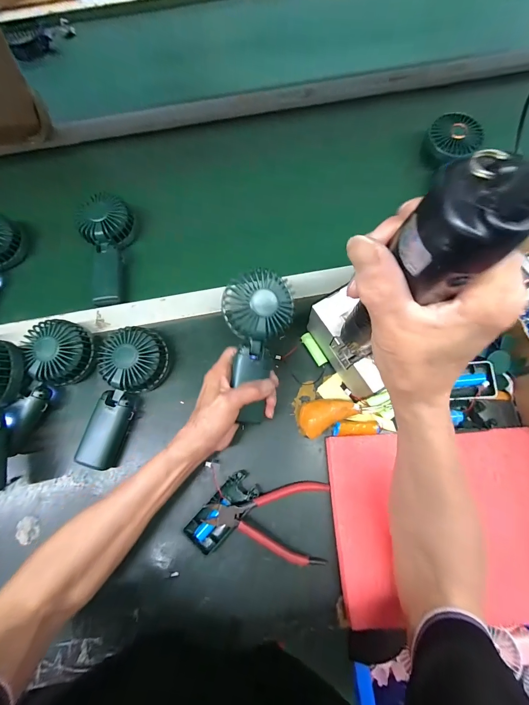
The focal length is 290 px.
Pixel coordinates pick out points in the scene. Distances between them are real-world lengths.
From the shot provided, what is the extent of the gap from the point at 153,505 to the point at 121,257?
36.4 centimetres

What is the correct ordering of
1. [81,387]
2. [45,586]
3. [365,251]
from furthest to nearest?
[81,387], [45,586], [365,251]

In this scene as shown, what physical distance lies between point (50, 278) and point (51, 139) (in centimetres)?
25.9

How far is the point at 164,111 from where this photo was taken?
60.0 cm

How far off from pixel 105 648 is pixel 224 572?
147 mm

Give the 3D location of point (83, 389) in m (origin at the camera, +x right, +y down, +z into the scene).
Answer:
(-0.259, 0.054, 0.418)

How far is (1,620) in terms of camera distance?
266 millimetres

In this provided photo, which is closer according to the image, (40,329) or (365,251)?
(365,251)

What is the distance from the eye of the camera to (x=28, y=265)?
49.7cm

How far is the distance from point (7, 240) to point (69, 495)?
39.4 centimetres

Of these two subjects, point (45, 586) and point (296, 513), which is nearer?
point (45, 586)

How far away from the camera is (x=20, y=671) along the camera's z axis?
234 mm

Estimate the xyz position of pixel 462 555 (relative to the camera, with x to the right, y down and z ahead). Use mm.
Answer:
(173, 177, 255)

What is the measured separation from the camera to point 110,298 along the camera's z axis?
440 millimetres

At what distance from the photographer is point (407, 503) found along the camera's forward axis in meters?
0.271

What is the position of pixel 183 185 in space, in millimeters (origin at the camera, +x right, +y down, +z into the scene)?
(-185, -380, 665)

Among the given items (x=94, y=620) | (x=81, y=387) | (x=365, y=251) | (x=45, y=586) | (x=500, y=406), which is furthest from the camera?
(x=81, y=387)

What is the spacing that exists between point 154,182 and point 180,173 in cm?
6.9

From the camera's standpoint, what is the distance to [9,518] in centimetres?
36.8

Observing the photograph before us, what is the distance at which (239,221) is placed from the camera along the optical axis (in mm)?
752

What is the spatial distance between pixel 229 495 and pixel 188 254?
0.562m

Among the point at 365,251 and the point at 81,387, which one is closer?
the point at 365,251

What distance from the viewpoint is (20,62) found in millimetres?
602
